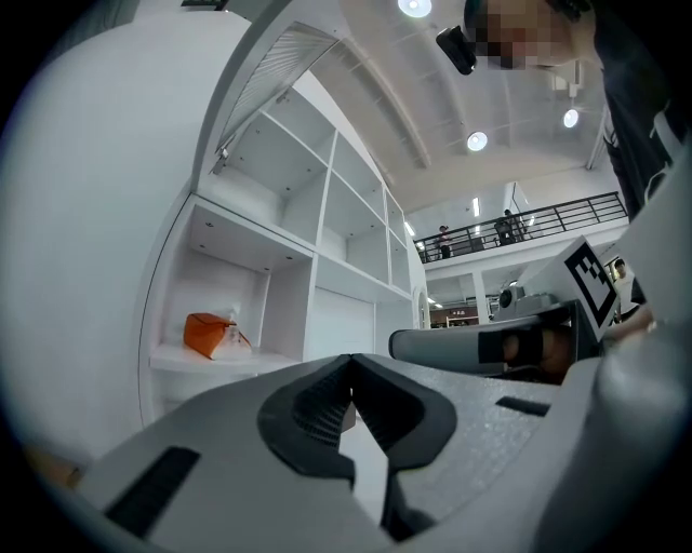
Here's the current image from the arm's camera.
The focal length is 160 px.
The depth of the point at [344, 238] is 89.3 cm.
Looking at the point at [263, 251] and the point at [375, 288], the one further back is the point at [375, 288].
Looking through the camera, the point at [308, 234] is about 42.1 cm away.
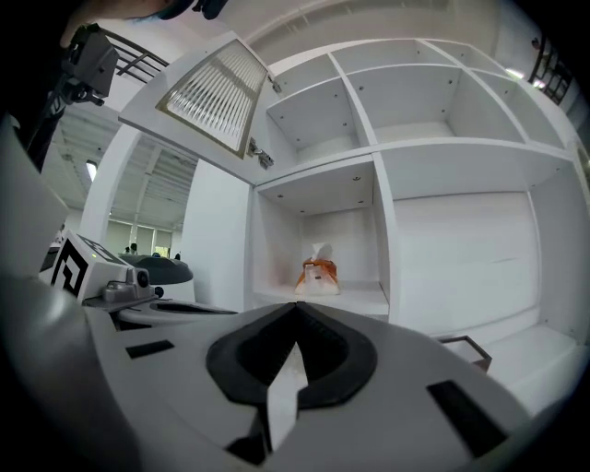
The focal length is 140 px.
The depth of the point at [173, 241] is 503.6 cm.
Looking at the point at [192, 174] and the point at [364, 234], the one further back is the point at [192, 174].
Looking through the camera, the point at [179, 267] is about 60.8 cm away.
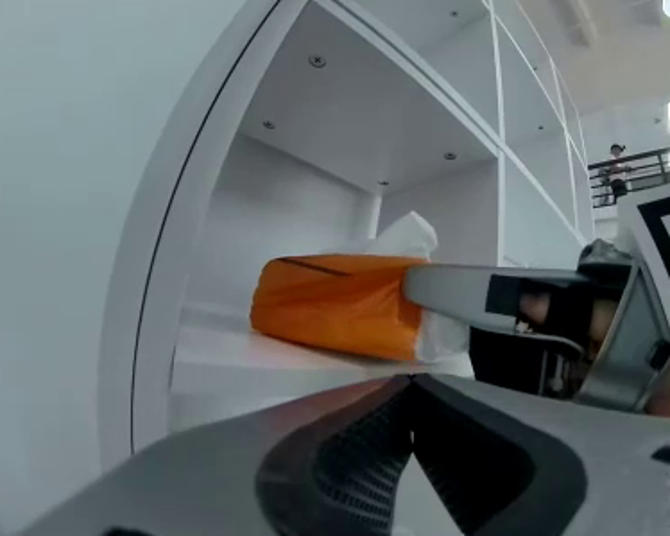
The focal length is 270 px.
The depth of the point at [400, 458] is 9.2 cm.
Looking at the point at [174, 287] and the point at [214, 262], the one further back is the point at [214, 262].
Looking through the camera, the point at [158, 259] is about 11.0 cm away.
